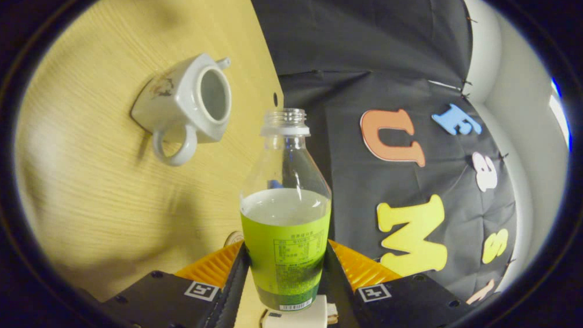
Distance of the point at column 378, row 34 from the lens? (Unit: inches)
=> 26.6 inches
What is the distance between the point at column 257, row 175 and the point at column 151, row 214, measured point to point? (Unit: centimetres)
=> 12.0 centimetres
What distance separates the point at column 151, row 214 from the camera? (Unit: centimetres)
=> 13.0 centimetres
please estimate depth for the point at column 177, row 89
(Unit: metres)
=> 0.090 metres
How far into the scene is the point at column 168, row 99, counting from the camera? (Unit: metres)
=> 0.091 metres
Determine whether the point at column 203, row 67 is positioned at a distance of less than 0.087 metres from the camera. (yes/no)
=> no
